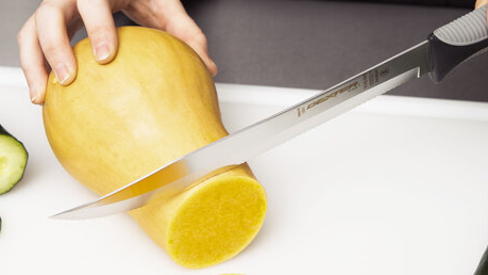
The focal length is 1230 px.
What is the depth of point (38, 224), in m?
0.805
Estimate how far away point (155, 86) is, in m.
0.766
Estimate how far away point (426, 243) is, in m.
0.790
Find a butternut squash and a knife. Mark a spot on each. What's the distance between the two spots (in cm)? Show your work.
Butternut squash: pixel (151, 138), depth ≈ 75.5 cm
Knife: pixel (306, 114), depth ≈ 77.5 cm
Gap across the image ≈ 9.7 cm
Depth gap = 77.5 - 75.5 = 2.0 cm
Distance = √(gap across the image² + depth gap²) = √(9.7² + 2.0²) = 9.9 cm
